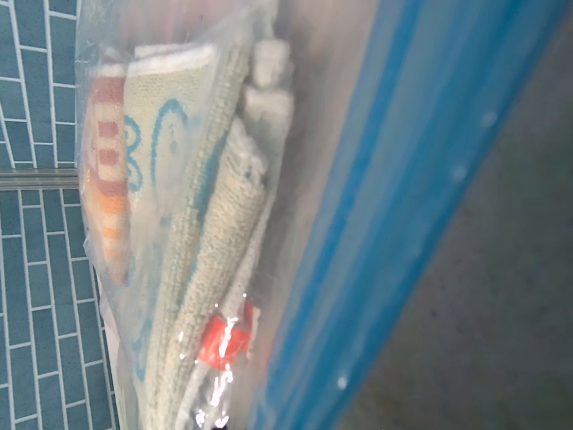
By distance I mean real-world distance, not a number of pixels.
[request] I'd like to know the distance between the spot at pixel column 545, row 127 and the spot at pixel column 98, row 216. Roughly is fine.
[reply] 22 cm
[request] In this image, is the spot at pixel column 98, row 216 over 43 cm away from the camera? Return a boolean.
[reply] false
[request] The spot at pixel column 21, row 118 closer than the spot at pixel column 438, row 327? Return a boolean.
[reply] false
[request] how about the spot at pixel column 144, row 406, is it farther than 20 cm from the camera
Return a boolean.
[reply] false
[request] Could you check which is nearer to the camera, the spot at pixel column 77, row 208 or the spot at pixel column 545, row 127?
[reply] the spot at pixel column 545, row 127
[request] Distance of the spot at pixel column 67, row 270 from camera < 30 cm? Return a boolean.
[reply] false
[request] Report the point-to-point distance between the spot at pixel column 67, row 270 and the spot at pixel column 438, row 327. Roughly is fine.
[reply] 75 cm
